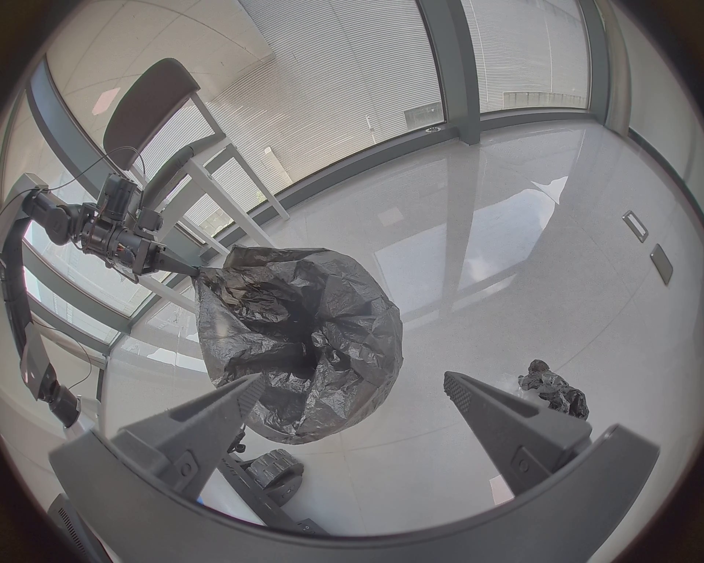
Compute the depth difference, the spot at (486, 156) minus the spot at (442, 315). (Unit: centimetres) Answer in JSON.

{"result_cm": 17.3}

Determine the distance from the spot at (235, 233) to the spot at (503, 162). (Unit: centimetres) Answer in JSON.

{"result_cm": 117.5}

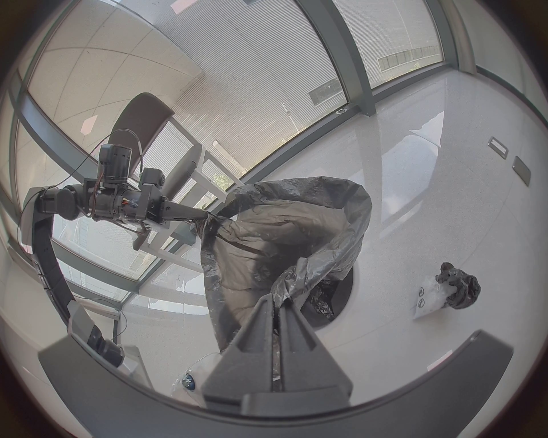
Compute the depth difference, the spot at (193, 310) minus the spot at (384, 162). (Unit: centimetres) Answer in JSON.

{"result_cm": 20.2}

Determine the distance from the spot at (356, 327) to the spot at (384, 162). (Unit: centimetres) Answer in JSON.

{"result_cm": 60.9}

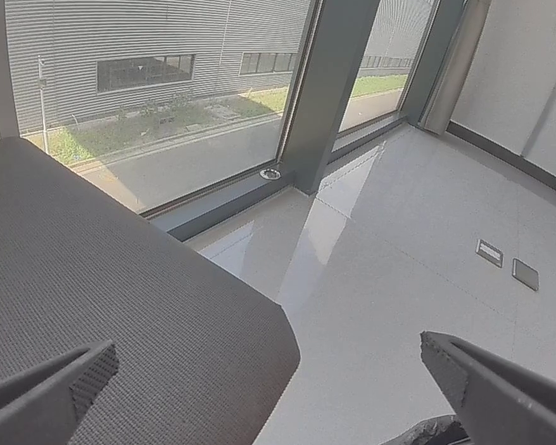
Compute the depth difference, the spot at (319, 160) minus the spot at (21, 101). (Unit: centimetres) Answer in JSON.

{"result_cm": 66.4}

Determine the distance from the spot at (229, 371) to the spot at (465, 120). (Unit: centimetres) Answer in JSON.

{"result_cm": 269.0}

